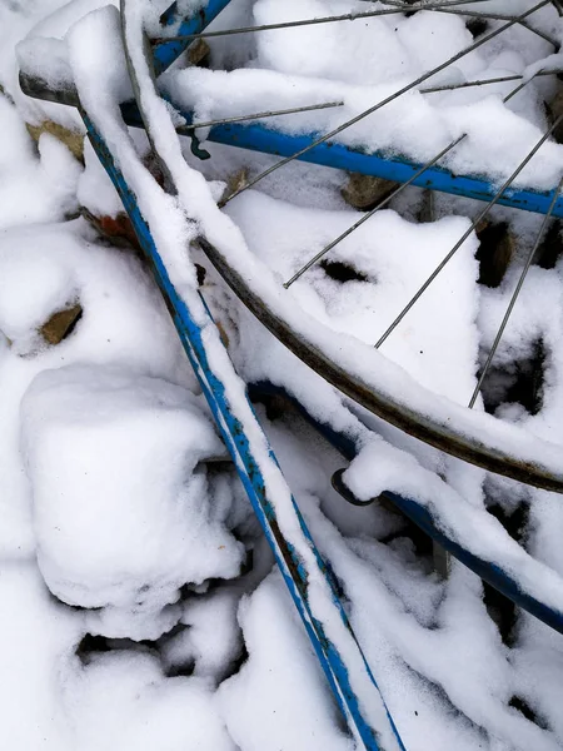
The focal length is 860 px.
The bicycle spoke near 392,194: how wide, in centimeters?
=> 0.2
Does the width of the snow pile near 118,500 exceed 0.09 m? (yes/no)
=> yes
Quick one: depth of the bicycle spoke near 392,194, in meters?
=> 0.573
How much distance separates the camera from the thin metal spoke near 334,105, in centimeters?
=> 57.9
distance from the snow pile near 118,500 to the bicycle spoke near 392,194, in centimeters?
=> 27.4
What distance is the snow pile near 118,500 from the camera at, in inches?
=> 22.8
